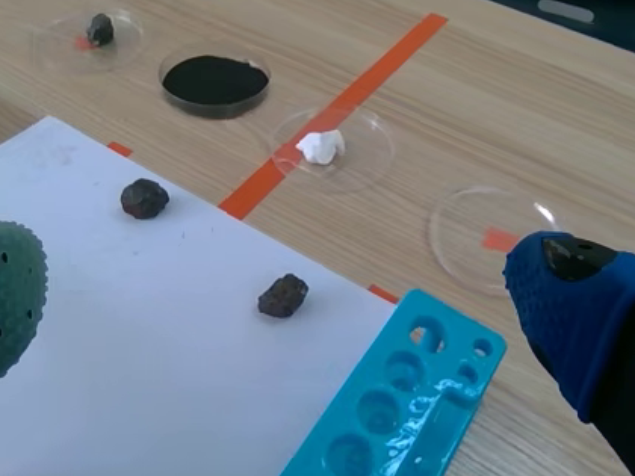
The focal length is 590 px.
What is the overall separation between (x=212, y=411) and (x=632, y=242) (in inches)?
11.87

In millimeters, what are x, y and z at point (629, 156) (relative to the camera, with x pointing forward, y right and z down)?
(461, 248, -65)

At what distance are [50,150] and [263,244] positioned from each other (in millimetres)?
174

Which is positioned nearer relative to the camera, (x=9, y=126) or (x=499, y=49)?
(x=9, y=126)

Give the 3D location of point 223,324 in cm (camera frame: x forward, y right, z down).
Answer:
(34.3, -5.4, 5.0)

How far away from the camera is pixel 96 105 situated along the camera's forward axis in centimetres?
46.0

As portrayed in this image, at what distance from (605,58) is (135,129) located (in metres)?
0.432

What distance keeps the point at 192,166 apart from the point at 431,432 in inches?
10.32

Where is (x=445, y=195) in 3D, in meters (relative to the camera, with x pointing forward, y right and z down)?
(0.421, 0.091, -0.030)

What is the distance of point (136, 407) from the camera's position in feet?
1.013

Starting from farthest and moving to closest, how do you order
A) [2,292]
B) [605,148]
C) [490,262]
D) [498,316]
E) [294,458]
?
[605,148]
[490,262]
[498,316]
[294,458]
[2,292]

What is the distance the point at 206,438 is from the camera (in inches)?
11.81

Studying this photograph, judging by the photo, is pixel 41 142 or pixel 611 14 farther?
pixel 611 14

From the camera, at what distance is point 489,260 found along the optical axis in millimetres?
384

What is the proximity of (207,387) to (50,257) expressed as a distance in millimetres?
134

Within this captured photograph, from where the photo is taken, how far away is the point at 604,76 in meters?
0.529

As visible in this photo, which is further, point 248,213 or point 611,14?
point 611,14

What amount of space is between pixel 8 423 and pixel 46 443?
0.023 metres

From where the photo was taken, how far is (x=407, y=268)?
37.7 cm

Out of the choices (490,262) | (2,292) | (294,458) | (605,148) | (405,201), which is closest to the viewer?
(2,292)

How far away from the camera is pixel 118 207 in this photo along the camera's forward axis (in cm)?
39.4

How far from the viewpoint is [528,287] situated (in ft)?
0.356

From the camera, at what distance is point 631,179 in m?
0.444
